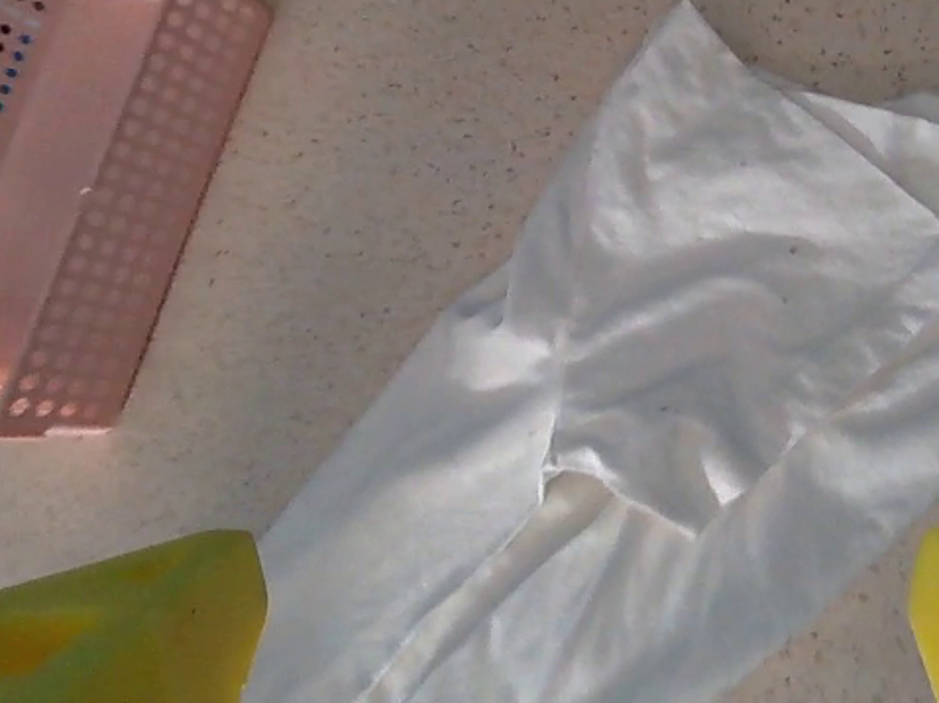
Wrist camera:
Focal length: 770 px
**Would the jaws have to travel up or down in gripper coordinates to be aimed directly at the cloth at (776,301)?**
In the gripper's frame, pointing straight at the cloth at (776,301) requires the gripper to move down.

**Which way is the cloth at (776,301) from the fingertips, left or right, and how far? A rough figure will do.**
Relative to the jaws, the side-to-side position of the cloth is 93 mm to the right.

